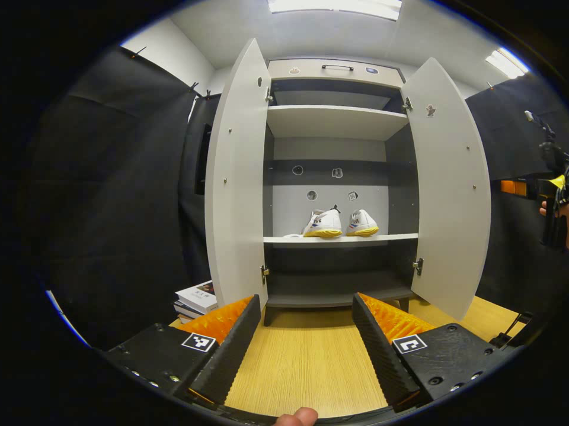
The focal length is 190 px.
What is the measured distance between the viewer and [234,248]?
1.086 feet

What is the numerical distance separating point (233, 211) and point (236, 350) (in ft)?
0.921

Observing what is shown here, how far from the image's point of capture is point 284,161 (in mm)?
753

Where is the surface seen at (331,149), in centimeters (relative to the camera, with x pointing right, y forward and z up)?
(18.7, 72.2, 30.0)

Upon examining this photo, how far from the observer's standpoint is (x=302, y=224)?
0.774m

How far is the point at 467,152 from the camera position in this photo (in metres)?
0.234

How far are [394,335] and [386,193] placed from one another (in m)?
0.753

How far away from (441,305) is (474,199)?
1.020 feet

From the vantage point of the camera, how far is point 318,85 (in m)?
0.550

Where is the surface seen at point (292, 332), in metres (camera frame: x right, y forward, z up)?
(0.007, 0.447, -0.394)

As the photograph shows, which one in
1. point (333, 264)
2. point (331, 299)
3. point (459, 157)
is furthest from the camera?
point (333, 264)

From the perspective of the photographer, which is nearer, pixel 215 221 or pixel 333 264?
pixel 215 221

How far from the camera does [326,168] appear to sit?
2.404ft

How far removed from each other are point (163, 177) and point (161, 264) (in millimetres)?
493

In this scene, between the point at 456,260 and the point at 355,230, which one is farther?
the point at 355,230

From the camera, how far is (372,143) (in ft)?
2.274

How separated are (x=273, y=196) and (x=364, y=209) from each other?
0.383m

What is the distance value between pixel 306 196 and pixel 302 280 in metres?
0.371

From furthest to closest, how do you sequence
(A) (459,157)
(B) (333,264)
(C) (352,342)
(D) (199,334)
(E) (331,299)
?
1. (B) (333,264)
2. (E) (331,299)
3. (C) (352,342)
4. (A) (459,157)
5. (D) (199,334)

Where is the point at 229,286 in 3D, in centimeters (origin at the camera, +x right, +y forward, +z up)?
(-9.7, 28.8, -13.8)

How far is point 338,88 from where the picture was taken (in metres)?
0.550

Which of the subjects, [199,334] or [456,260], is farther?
[456,260]

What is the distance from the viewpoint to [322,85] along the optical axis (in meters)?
0.544
